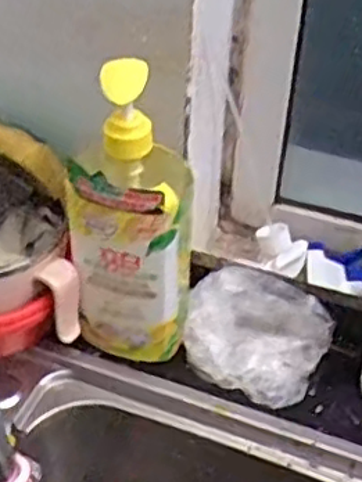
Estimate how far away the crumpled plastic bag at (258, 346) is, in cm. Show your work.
Endpoints: (190, 291), (326, 352)
Real span ≈ 12.9 cm
Span in pixels = √((326 - 190)² + (352 - 291)²) = 149 px
Focal length ≈ 770 px
Depth = focal length · real span / span in pixels = 770 · 12.9 / 149 = 66.7 cm
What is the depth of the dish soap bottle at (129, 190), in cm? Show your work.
Endpoints: (131, 57), (131, 360)
Real span ≈ 24.0 cm
Span in pixels = 360 - 57 = 303 px
Depth = focal length · real span / span in pixels = 770 · 24.0 / 303 = 61.0 cm
